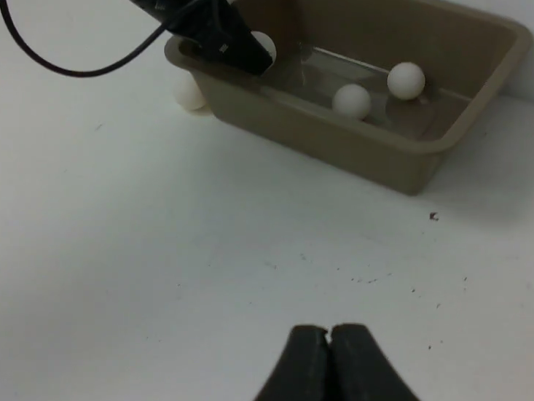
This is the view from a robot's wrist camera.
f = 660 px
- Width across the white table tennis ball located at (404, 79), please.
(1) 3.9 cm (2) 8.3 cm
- (1)
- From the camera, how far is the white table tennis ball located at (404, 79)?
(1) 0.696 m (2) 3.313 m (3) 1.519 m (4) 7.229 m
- (1)
